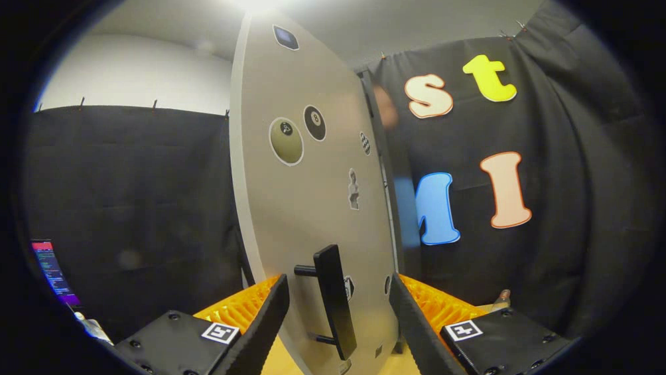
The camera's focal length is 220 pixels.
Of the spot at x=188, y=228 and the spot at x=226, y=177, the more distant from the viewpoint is the spot at x=226, y=177.
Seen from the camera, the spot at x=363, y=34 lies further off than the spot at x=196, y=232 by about 37.5 cm.
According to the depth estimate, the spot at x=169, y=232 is 86.2 cm from the camera.
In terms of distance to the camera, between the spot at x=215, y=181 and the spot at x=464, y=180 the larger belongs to the spot at x=215, y=181.
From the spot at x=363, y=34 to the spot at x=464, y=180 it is 161.4 cm.
